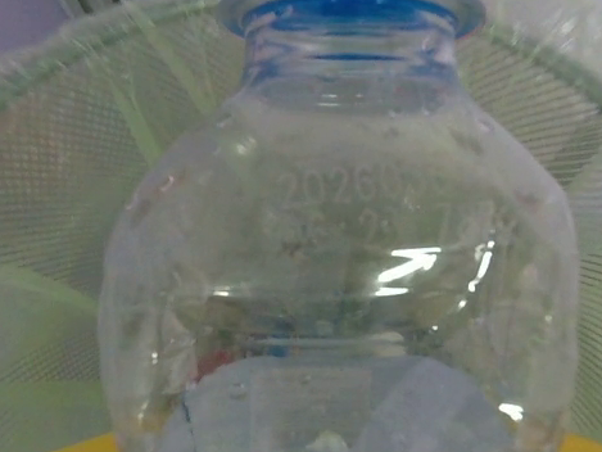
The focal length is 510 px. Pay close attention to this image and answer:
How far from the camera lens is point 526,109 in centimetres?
18.0

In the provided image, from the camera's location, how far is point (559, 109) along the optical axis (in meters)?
0.171

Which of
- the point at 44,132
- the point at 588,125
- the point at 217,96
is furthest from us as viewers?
the point at 217,96

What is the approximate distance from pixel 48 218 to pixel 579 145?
0.202 m

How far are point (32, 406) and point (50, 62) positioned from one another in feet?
0.450

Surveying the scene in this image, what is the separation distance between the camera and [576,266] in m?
0.181

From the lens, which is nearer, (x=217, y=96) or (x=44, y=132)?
(x=44, y=132)

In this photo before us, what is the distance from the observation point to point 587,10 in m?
0.158

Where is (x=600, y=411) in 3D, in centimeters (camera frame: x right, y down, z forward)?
(11.0, 6.8, 17.5)

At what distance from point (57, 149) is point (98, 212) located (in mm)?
37

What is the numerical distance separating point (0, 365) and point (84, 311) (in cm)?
4.6

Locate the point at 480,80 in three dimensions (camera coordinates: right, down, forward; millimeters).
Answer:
(67, -54, 186)

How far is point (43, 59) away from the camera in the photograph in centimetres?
18.1

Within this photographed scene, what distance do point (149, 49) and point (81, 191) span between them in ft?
0.215

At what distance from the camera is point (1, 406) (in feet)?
0.639

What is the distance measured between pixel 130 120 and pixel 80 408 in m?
0.138

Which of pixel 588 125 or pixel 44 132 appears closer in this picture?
pixel 588 125

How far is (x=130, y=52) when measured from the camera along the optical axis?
0.192 metres

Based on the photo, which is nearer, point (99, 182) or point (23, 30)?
point (99, 182)

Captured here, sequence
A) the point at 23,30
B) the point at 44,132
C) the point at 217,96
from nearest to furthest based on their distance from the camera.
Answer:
1. the point at 44,132
2. the point at 217,96
3. the point at 23,30

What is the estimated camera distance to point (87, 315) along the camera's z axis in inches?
9.31

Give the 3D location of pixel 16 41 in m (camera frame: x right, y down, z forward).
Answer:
(-0.175, -0.113, 0.324)

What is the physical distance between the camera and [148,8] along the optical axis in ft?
0.617
